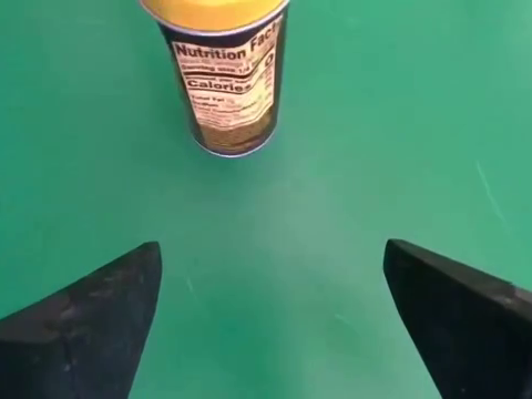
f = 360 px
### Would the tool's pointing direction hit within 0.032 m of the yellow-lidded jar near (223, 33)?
no

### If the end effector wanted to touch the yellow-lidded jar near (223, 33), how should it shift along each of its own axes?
left: 0.014 m, up: 0.064 m and forward: 0.012 m

